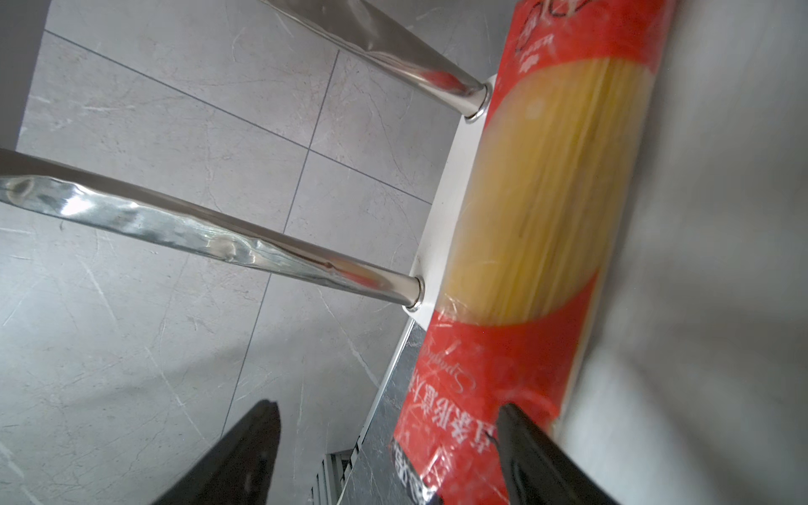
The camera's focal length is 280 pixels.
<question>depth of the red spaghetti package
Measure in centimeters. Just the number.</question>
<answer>11.9</answer>
